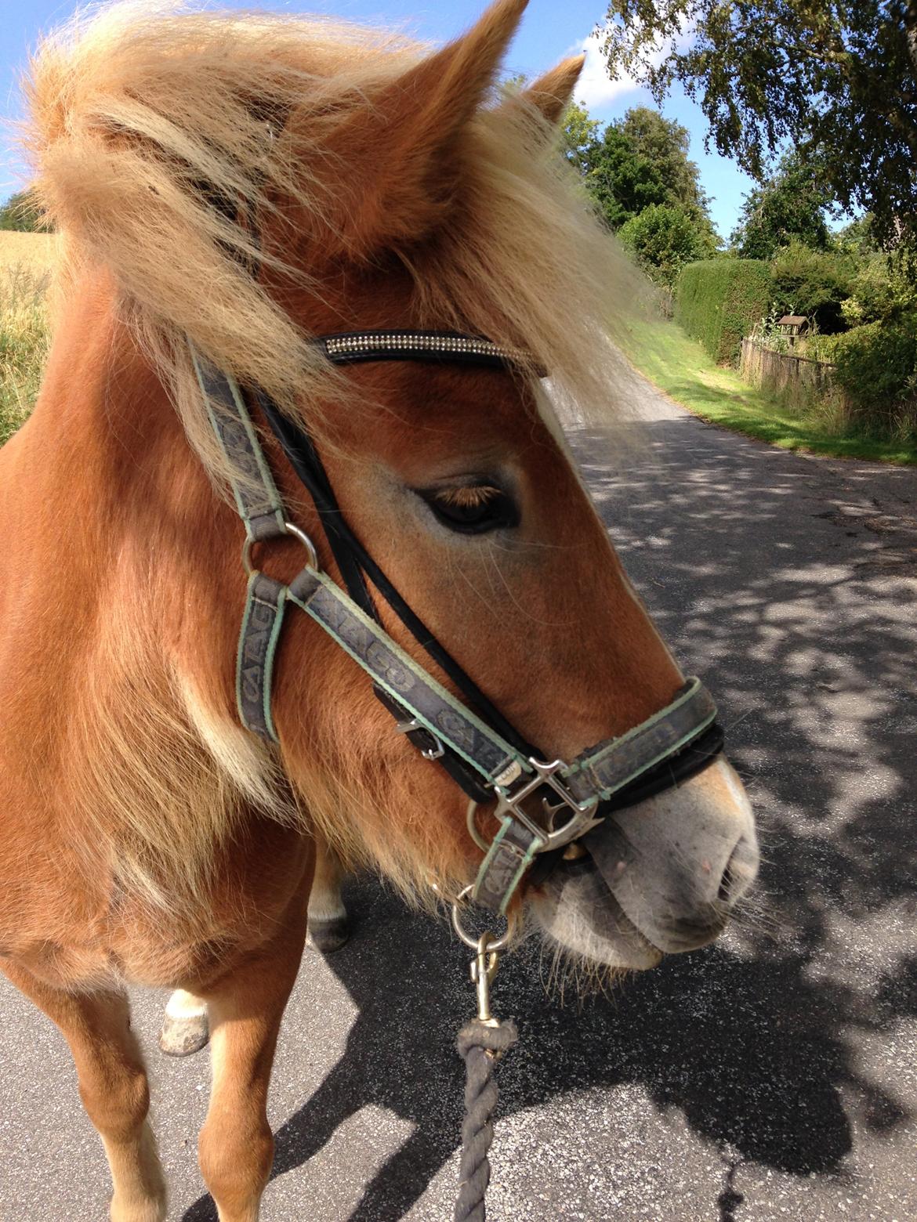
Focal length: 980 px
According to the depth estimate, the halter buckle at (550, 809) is 586 mm from the camera.
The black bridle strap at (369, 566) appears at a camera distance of 560 mm.
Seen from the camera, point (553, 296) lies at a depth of 569 mm.
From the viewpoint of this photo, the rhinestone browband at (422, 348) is 552 mm away.
